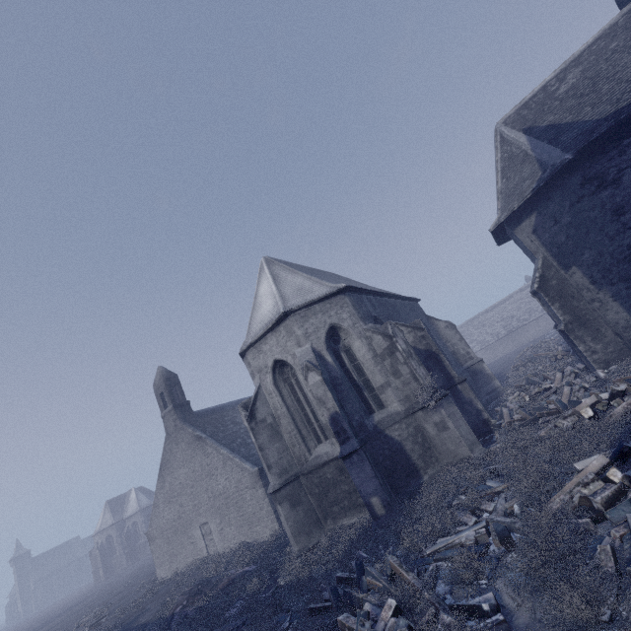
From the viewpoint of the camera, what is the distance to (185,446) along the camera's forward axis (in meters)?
21.0

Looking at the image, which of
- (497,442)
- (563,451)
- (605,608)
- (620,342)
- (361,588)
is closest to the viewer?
(605,608)

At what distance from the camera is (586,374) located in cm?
1253

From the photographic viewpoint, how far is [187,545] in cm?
2072

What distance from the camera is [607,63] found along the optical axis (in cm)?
1206

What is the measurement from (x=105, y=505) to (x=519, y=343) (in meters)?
82.7

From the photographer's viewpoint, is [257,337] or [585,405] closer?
[585,405]

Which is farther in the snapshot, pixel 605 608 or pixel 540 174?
pixel 540 174

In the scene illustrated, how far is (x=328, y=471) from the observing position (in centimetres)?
1084

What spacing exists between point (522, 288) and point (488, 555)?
66.9m

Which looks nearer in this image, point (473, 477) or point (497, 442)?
point (473, 477)

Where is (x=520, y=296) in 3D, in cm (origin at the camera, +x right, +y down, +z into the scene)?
(3885, -365, 5991)

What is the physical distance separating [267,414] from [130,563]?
2590 inches

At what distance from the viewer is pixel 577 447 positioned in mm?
6605

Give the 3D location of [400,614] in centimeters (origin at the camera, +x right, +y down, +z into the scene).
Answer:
(129, 451, 476)

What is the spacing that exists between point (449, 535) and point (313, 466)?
17.8 feet

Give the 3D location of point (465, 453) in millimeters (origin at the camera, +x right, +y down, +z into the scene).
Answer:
(4646, 4250, 9750)

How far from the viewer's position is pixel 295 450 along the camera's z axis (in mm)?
11648

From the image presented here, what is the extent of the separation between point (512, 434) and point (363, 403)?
184 inches

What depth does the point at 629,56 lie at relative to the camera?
1142 centimetres

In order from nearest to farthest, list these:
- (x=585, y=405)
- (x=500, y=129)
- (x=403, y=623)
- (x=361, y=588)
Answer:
(x=403, y=623) → (x=361, y=588) → (x=585, y=405) → (x=500, y=129)

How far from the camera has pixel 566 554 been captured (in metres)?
4.26

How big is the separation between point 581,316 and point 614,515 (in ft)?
34.7
